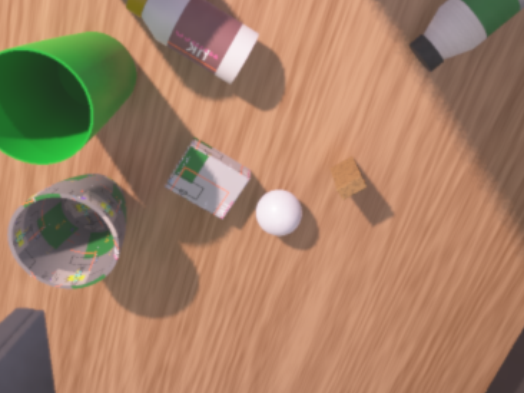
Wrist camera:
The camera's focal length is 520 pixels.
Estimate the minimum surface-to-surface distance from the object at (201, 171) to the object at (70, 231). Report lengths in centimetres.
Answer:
3.9 centimetres
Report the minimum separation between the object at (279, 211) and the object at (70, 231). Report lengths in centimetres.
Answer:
11.6 centimetres
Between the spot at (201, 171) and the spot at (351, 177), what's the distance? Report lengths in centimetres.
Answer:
13.4 centimetres
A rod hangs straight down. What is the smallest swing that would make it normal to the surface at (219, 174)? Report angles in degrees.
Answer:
1°
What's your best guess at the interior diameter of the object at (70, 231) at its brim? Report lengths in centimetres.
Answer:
8.0 centimetres
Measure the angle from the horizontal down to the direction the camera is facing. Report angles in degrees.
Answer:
66°
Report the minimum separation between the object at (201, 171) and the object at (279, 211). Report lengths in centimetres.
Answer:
2.0 centimetres
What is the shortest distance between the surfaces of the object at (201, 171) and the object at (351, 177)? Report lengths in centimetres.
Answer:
7.5 centimetres
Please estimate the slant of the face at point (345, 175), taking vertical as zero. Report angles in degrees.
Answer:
1°
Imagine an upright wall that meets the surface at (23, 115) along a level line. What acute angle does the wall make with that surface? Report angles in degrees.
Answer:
2°
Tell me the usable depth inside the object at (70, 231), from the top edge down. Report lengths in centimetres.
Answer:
7.9 centimetres
